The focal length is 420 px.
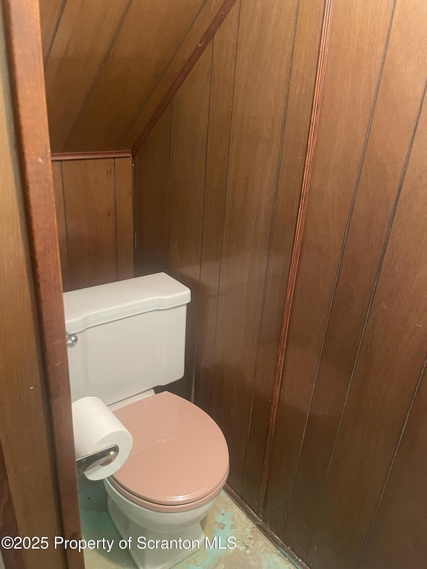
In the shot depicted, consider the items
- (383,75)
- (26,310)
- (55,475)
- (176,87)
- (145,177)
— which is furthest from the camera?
(145,177)

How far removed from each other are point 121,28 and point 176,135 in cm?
37

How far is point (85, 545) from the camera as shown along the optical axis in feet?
4.81

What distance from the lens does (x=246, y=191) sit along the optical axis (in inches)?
47.9

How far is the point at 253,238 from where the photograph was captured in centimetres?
124

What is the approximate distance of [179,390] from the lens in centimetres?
179

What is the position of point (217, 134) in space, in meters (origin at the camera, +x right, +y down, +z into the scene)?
(0.01, -0.45, 1.25)

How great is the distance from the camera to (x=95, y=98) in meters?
1.29

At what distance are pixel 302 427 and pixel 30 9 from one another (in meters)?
1.21

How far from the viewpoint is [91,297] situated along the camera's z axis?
1368mm

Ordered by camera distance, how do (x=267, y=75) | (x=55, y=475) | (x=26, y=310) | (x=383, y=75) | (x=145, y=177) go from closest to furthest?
(x=26, y=310) < (x=55, y=475) < (x=383, y=75) < (x=267, y=75) < (x=145, y=177)

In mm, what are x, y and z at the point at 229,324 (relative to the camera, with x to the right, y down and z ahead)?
(53, 136, 1426)

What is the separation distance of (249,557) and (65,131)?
5.17 feet

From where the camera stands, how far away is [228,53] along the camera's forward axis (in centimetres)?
115

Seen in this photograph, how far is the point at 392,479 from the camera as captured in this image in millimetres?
1070

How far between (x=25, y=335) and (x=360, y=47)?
883mm

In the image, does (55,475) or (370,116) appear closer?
(55,475)

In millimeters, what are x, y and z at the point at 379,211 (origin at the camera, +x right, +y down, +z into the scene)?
(375, -166, 949)

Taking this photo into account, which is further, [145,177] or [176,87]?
[145,177]

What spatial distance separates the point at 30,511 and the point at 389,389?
831 millimetres

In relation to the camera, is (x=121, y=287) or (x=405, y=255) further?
(x=121, y=287)

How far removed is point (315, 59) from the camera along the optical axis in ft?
3.17

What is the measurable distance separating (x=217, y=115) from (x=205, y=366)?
35.2 inches
